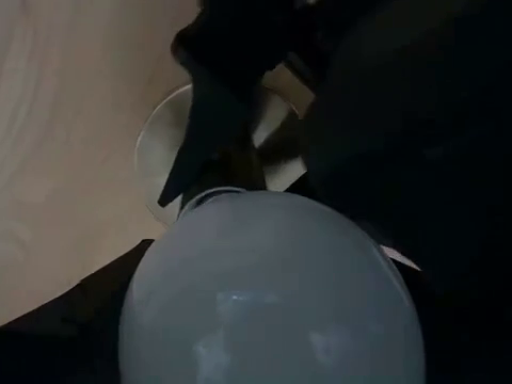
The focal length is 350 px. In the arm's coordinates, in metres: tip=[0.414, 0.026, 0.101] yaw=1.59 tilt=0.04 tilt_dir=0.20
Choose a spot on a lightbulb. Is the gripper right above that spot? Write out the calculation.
Lightbulb: at (271, 294)
Where the gripper would land: (248, 255)
Gap right in the picture ≈ 0.000 m
Gap up in the picture ≈ 0.016 m (as if seen from straight overhead; perspective puts the point's pixel below the landing spot)
Picture right, in the arm's axes = (cos(yaw), sin(yaw)) = (cos(1.59), sin(1.59)) = (-0.019, 1.000)
Picture up, in the arm's axes = (-sin(yaw), cos(yaw)) = (-1.000, -0.019)
Move = gap right × picture right + gap up × picture up = 0.000 × (-0.019, 1.000) + 0.016 × (-1.000, -0.019) = (-0.016, 0.000) m
New position = tip + move = (0.414, 0.026) + (-0.016, 0.000) = (0.398, 0.026) m
Length of the move = √((-0.016)² + 0.000²) = 0.016 m
Lined up (within 0.02 m)? 0.016 < 0.02, so yes
